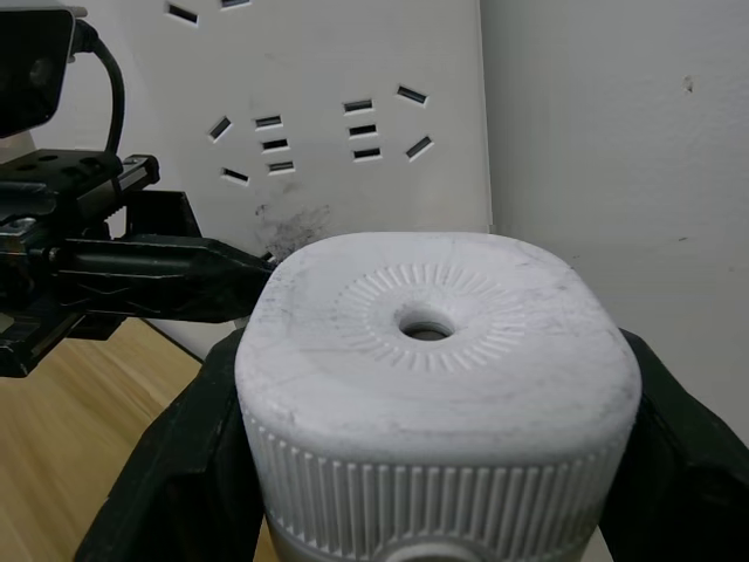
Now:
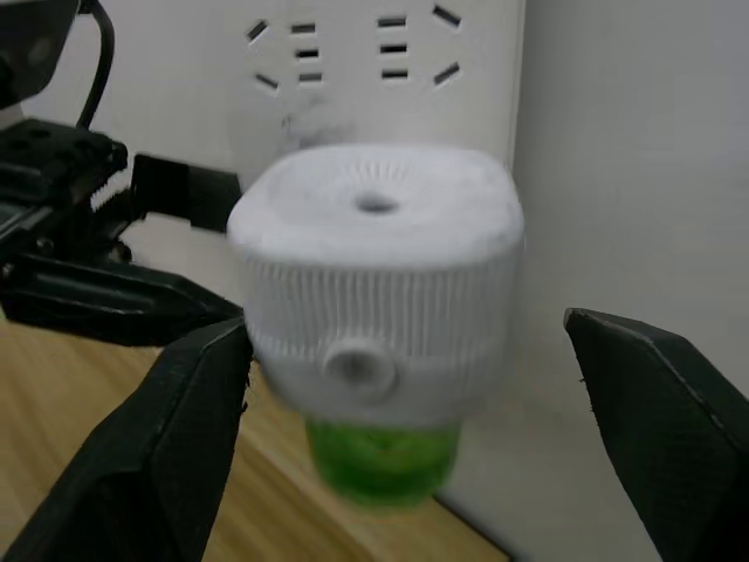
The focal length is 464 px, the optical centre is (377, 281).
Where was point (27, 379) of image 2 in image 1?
[39, 443]
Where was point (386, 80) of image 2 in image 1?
[359, 159]
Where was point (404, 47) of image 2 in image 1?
[373, 127]
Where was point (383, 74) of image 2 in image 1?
[355, 154]
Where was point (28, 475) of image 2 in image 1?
[45, 543]
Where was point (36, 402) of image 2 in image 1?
[50, 465]
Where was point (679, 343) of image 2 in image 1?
on the gripper
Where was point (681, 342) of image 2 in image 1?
on the gripper
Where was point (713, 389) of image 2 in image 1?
on the gripper
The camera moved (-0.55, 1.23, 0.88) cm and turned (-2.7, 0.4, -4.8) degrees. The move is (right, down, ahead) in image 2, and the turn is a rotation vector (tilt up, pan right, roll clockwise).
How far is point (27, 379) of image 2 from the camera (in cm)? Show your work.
In image 1: (39, 443)
Lens distortion: small
With the camera's turn undone = (39, 443) rotated by (2.7, -0.4, 4.8) degrees = (27, 391)
Shift in y = 391 - 379 = 12 px
Pixels from centre = 391 - 281 = 110 px
Depth = (focal length × move down - pixels from centre × move ahead) / shift = (464 × 1.23 - 110 × 0.88) / 12 = (570.72 - 96.8) / 12 = 473.92 / 12 = 39.5 cm
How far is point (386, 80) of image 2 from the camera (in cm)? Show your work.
In image 1: (359, 159)
Lens distortion: small
With the camera's turn undone = (359, 159) rotated by (2.7, -0.4, 4.8) degrees = (367, 134)
Shift in y = 134 - 80 = 54 px
Pixels from centre = 134 - 281 = -147 px
Depth = (focal length × move down - pixels from centre × move ahead) / shift = (464 × 1.23 - (-147) × 0.88) / 54 = (570.72 - (-129.36)) / 54 = 700.08 / 54 = 13.0 cm
